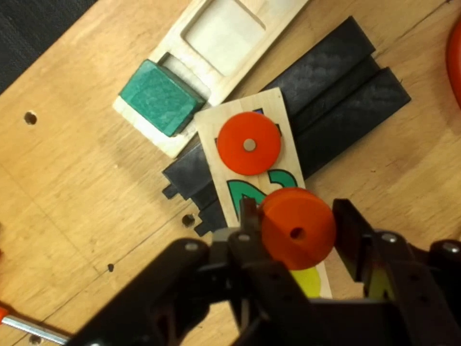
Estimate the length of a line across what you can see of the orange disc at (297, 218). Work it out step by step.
Real span ≈ 3.7 cm
Opposite edges: (296, 188), (301, 270)
Span in the image = √((301 - 296)² + (270 - 188)²) = 82 px
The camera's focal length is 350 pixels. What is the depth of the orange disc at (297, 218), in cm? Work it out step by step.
Depth = focal length · real span / span in the image = 350 · 3.7 / 82 = 15.8 cm
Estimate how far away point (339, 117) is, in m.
0.222
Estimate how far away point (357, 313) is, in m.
0.092
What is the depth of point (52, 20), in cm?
111.1
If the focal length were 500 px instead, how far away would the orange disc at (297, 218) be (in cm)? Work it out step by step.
Depth = focal length · real span / span in the image = 500 · 3.7 / 82 = 22.6 cm
